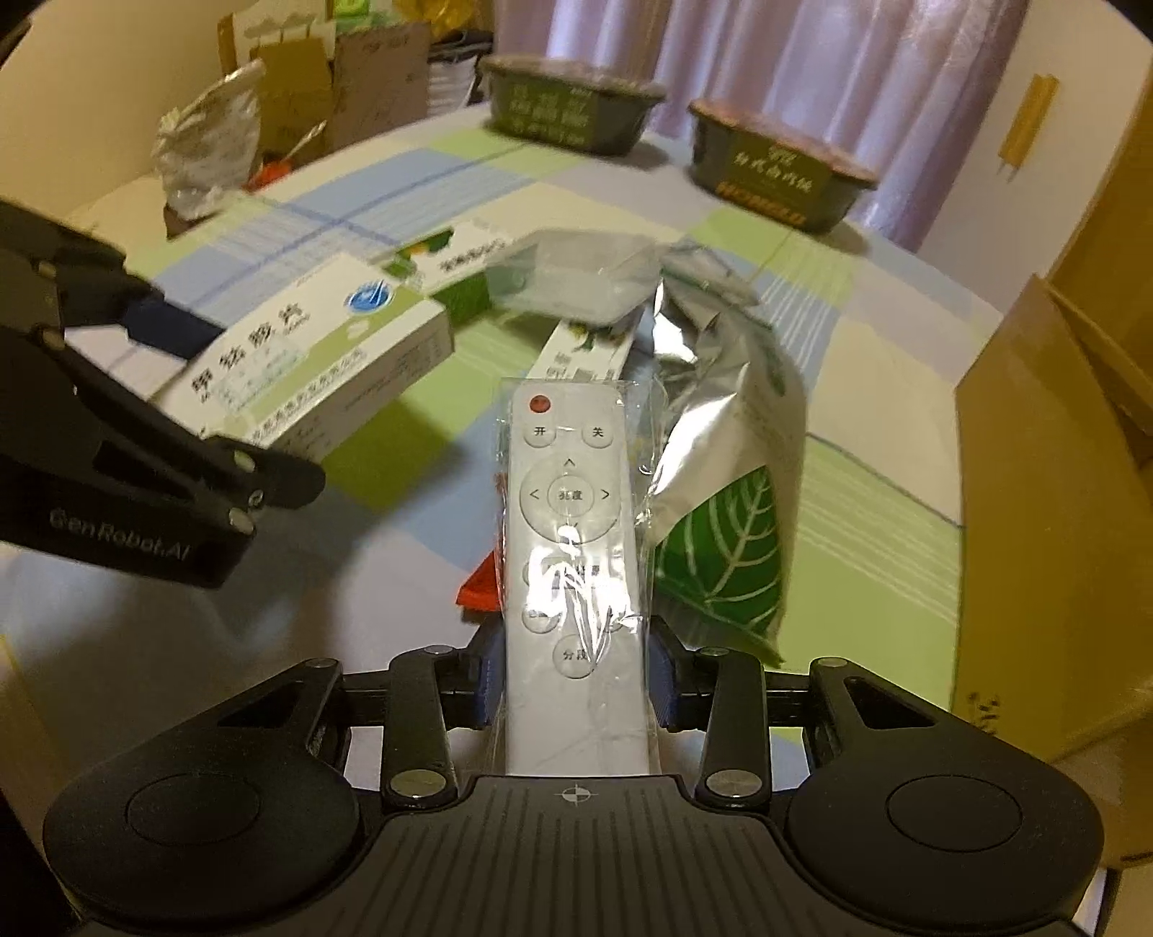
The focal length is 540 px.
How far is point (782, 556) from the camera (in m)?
0.208
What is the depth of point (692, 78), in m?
1.095
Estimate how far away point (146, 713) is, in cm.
14.0
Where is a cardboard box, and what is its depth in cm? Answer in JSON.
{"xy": [310, 365], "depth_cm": 15.8}
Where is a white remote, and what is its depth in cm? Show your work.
Location: (574, 625)
Edges: (503, 579), (638, 577)
Apparent span = sqrt((638 - 503)**2 + (579 - 577)**2) = 135 px
Actual span ~ 3.5 cm
Distance from the camera = focal length * actual span / apparent span = 540 * 3.5 / 135 = 14.0 cm
